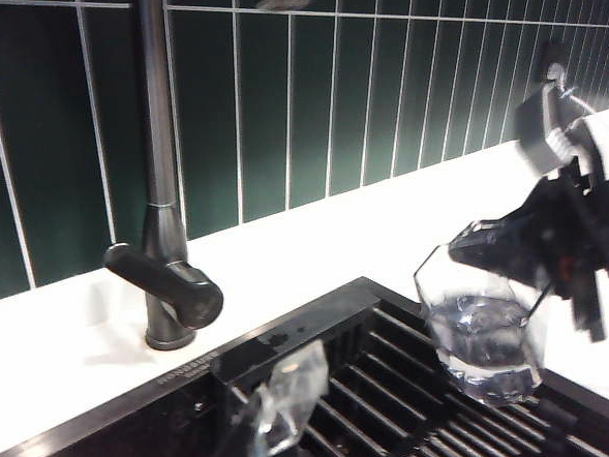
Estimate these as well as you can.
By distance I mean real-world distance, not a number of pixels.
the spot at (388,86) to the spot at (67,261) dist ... 486 millimeters
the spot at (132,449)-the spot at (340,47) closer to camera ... The spot at (132,449)
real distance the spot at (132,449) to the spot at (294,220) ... 333 millimeters
